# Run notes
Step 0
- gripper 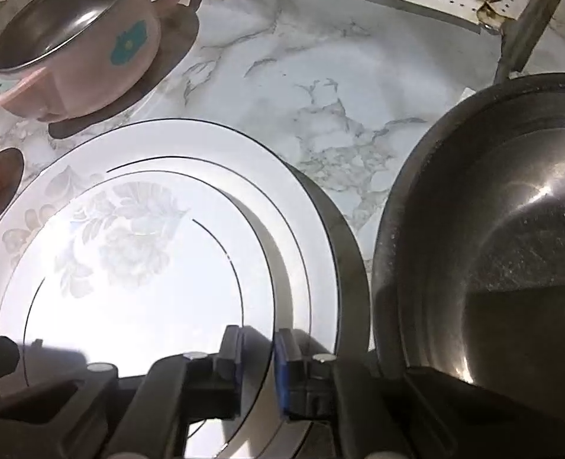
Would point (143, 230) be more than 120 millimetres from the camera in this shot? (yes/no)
Yes.
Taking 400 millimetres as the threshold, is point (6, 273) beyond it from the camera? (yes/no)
No.
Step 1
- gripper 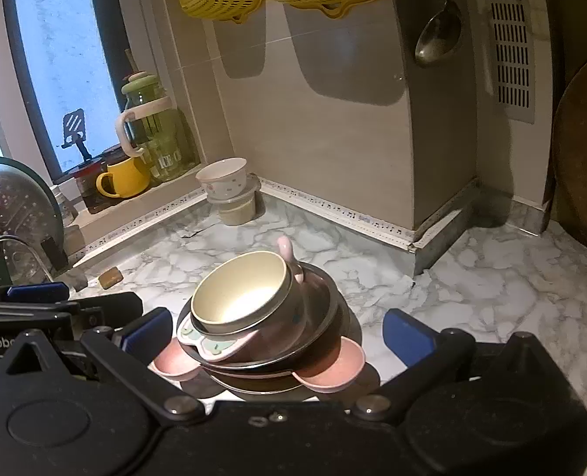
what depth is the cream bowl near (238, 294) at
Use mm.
Looks like 388 millimetres.
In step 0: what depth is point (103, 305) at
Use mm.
Estimated at 186 millimetres.
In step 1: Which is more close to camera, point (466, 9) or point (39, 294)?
It's point (39, 294).
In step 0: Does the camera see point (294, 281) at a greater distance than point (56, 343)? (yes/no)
No.
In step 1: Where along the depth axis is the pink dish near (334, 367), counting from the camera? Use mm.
It's 329 millimetres away.
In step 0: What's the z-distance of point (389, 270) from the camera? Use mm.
That's 140 millimetres.
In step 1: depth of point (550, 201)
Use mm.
It's 487 millimetres away.
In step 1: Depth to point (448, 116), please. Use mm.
Roughly 422 millimetres from the viewpoint.
